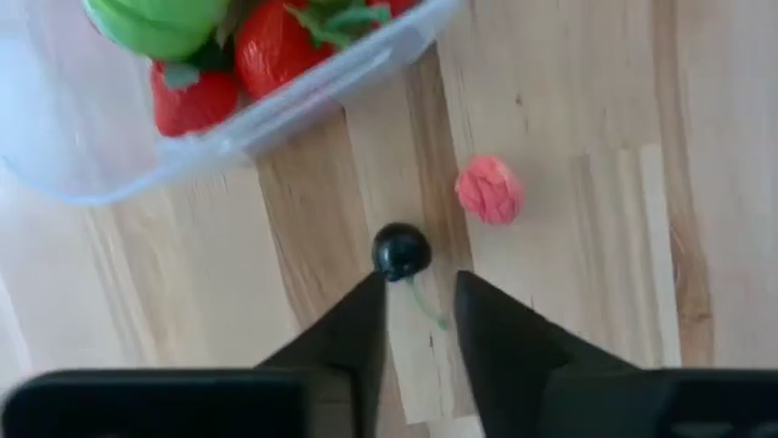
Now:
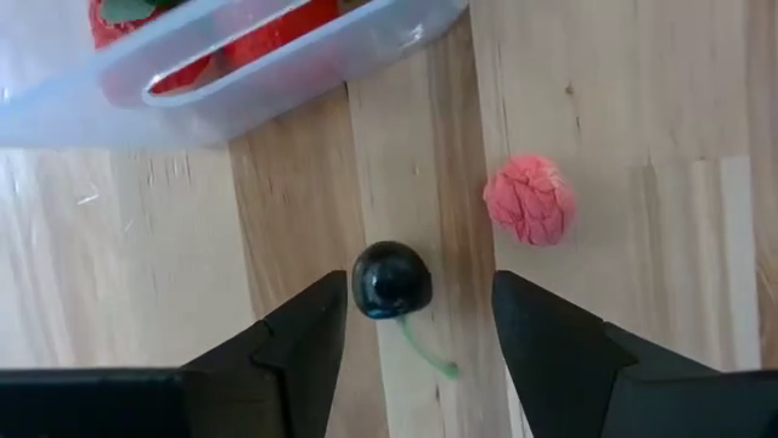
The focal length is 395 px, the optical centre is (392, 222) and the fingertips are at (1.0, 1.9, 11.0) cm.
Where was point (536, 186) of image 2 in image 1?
[492, 181]
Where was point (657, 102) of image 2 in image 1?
[587, 105]
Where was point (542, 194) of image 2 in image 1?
[496, 187]
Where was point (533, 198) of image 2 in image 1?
[490, 190]
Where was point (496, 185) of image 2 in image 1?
[463, 181]
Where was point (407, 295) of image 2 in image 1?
[412, 261]
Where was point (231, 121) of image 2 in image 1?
[258, 146]
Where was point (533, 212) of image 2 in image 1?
[490, 201]
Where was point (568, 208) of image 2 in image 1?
[516, 197]
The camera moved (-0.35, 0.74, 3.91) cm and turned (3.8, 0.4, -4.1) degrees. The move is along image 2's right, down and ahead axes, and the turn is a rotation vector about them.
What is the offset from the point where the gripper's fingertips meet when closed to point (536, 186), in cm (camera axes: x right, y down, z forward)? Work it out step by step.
Same point in image 1: (492, 181)
Lens distortion: small
Corrected for the turn = (492, 181) rotated by (-3.8, -0.4, 4.1) degrees = (490, 214)
Disparity in x = 490 - 536 = -46 px
Pixels from centre = 490 - 392 = 98 px
Depth = (focal length × move right - pixels from centre × move ahead) / disparity = (395 × (-0.35) - 98 × 3.91) / (-46) = (-138.25 - 383.18) / (-46) = -521.43 / (-46) = 11.3 cm
Right of the camera = (x - centre x) × depth / focal length = (536 - 392) × 11.3 / 395 = 4.1 cm
Down from the camera = (y - centre y) × depth / focal length = (186 - 222) × 11.3 / 395 = -1.0 cm
From the fingertips = (right, down, depth) - fingertips = (4.1, -1.0, 11.3) - (1.0, 1.9, 11.0) = (3.1, -2.9, 0.3) cm
Between the fingers? no
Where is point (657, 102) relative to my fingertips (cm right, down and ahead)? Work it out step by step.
Same point in image 1: (587, 105)
Lens distortion: small
Corrected for the turn = (587, 105) rotated by (-3.8, -0.4, 4.1) degrees = (587, 147)
Disparity in x = 587 - 657 = -70 px
Pixels from centre = 587 - 392 = 195 px
Depth = (focal length × move right - pixels from centre × move ahead) / disparity = (395 × (-0.35) - 195 × 3.91) / (-70) = (-138.25 - 762.45) / (-70) = -900.7 / (-70) = 12.9 cm
Right of the camera ≈ 8.8 cm
Down from the camera ≈ -4.0 cm
From the fingertips = (right, down, depth) - fingertips = (8.8, -4.0, 12.9) - (1.0, 1.9, 11.0) = (7.8, -5.9, 1.9) cm
Between the fingers? no
